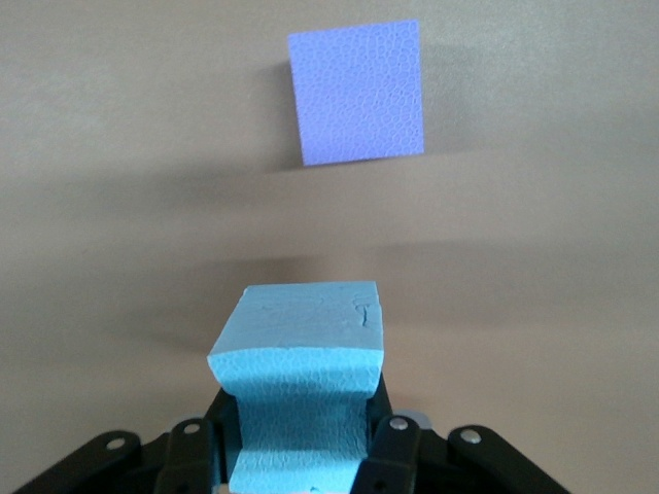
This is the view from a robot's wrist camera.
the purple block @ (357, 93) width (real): 5.7 centimeters
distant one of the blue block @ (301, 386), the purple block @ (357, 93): The purple block
